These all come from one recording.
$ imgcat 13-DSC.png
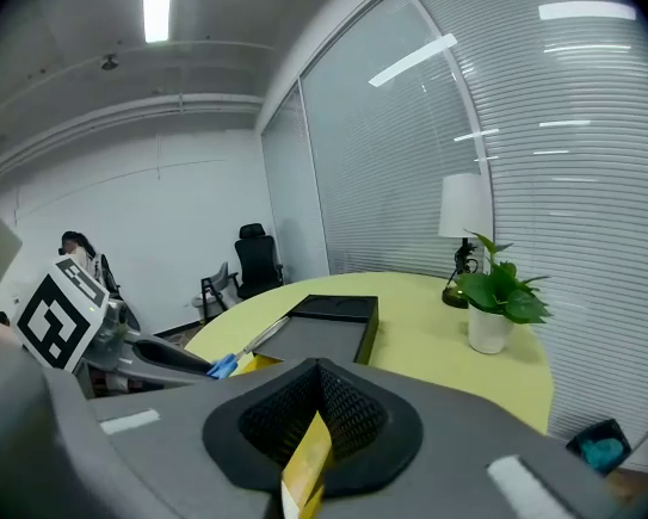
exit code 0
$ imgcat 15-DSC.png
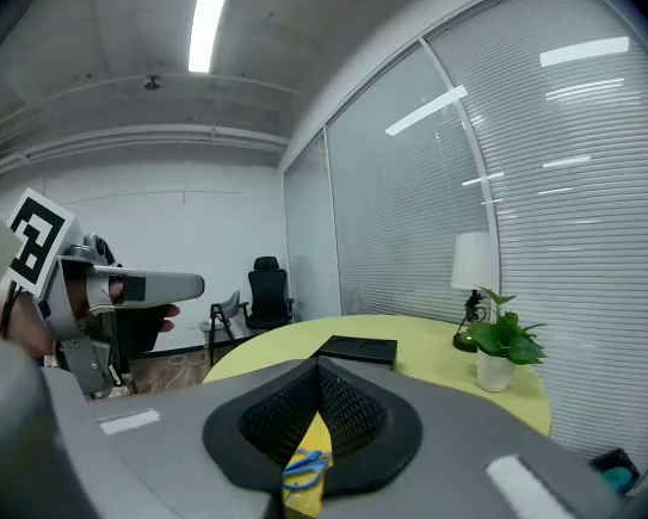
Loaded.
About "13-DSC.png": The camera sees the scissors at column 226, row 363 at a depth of 163 mm.
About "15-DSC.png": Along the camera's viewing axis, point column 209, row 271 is 2072 mm out.
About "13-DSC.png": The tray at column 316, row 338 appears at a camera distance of 333 mm.
